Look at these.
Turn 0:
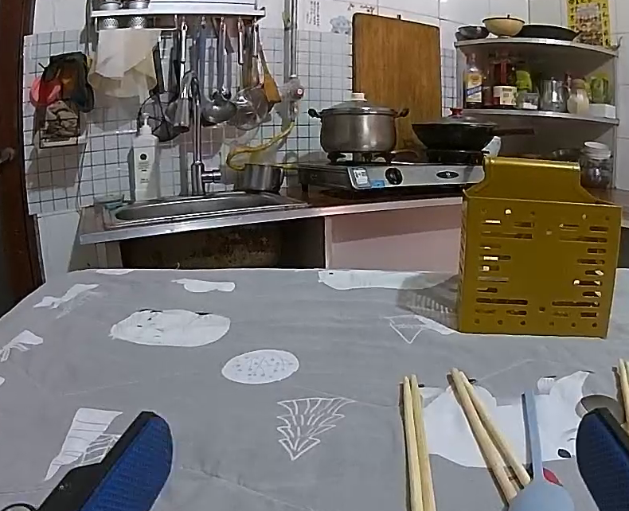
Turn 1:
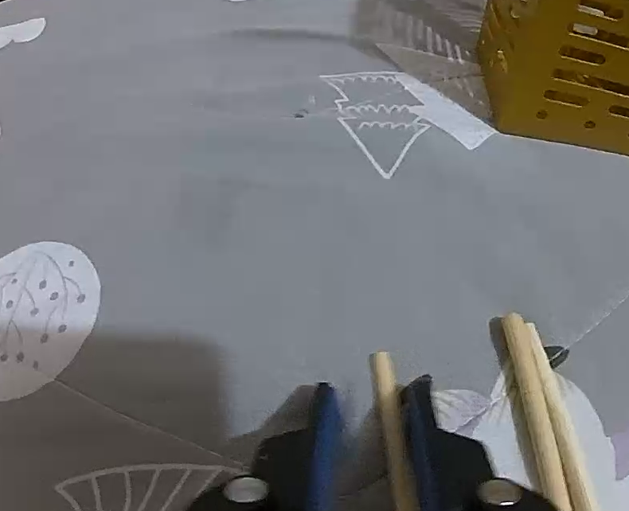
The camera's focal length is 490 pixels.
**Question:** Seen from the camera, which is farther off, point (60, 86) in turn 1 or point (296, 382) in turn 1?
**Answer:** Point (60, 86) in turn 1.

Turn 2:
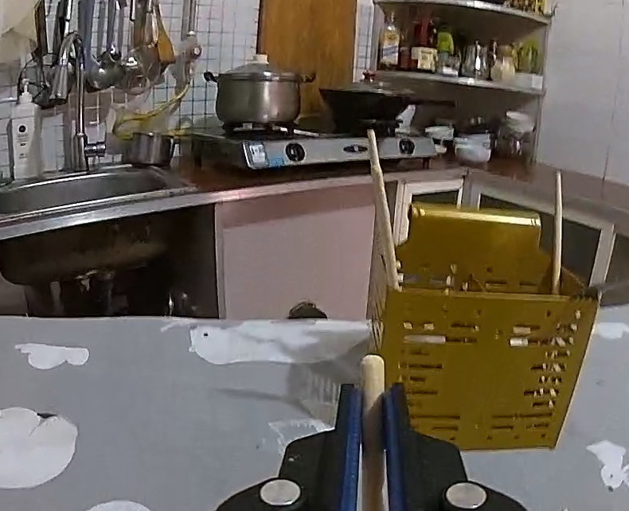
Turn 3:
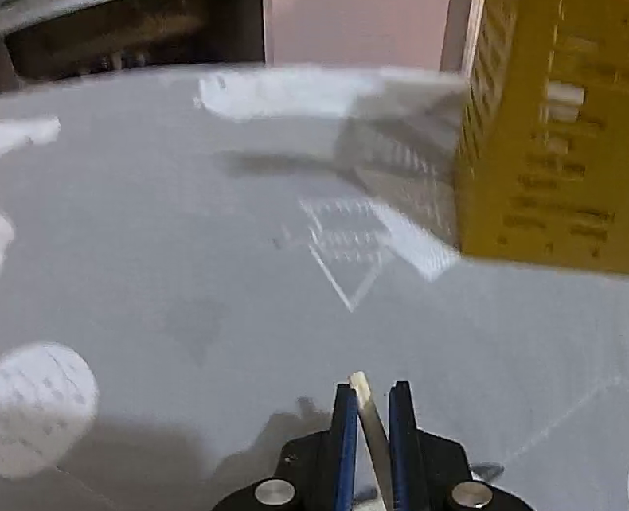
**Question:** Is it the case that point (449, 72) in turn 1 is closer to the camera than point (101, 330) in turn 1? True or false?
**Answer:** False.

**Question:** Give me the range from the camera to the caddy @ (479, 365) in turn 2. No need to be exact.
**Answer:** 0.31 m.

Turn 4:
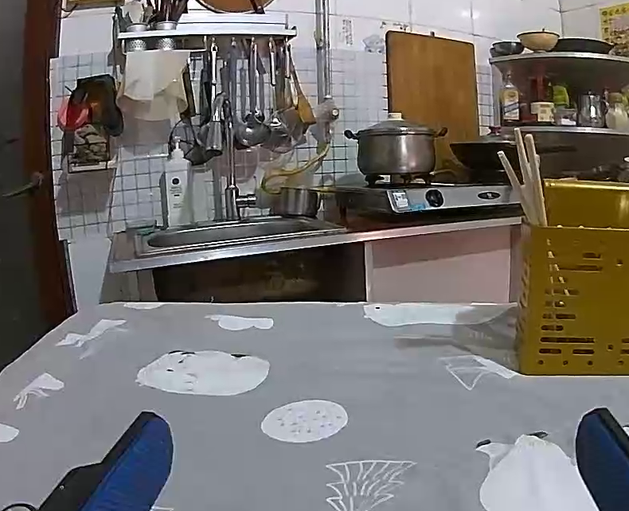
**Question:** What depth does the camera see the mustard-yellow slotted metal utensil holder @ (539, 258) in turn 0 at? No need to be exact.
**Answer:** 0.42 m.

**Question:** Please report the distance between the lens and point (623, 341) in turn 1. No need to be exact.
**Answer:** 0.13 m.

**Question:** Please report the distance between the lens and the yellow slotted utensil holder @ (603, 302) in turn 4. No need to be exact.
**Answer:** 0.36 m.

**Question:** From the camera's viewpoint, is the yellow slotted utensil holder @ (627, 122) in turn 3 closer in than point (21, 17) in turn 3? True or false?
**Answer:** True.

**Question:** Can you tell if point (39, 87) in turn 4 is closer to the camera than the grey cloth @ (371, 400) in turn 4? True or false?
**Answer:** False.

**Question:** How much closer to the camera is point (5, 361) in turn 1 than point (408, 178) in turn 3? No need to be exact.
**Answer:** 0.12 m.

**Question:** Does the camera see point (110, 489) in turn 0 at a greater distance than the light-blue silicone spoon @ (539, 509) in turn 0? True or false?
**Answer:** False.

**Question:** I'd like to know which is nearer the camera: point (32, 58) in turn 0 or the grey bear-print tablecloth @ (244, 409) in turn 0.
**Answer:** The grey bear-print tablecloth @ (244, 409) in turn 0.

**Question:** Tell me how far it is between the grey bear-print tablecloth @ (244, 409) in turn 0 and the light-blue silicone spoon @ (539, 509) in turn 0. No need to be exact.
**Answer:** 0.20 m.

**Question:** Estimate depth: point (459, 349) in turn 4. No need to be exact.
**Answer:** 0.45 m.

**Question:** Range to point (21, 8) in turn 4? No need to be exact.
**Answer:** 1.30 m.

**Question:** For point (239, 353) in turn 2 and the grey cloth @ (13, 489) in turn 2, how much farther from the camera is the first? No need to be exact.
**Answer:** 0.18 m.

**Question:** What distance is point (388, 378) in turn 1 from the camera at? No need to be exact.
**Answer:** 0.13 m.

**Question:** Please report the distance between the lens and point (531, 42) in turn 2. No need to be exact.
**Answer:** 1.83 m.

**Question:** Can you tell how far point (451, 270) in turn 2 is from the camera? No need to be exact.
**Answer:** 0.37 m.

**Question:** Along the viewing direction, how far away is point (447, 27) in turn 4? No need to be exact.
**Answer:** 1.88 m.

